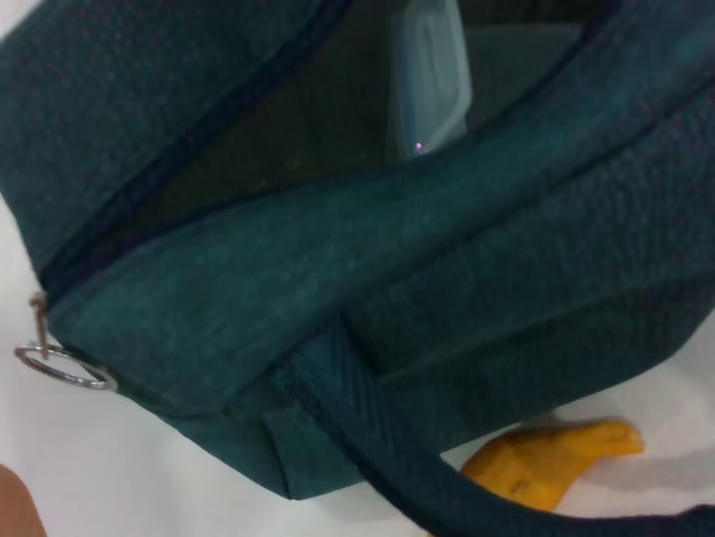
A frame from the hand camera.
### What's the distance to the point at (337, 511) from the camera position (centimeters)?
It's about 31.7 cm away.

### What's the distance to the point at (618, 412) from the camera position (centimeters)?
It's about 27.1 cm away.

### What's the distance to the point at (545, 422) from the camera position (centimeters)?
It's about 27.4 cm away.

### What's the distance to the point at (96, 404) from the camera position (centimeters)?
It's about 36.6 cm away.

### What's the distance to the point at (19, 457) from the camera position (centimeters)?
It's about 36.7 cm away.

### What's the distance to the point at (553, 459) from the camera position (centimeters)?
It's about 26.4 cm away.

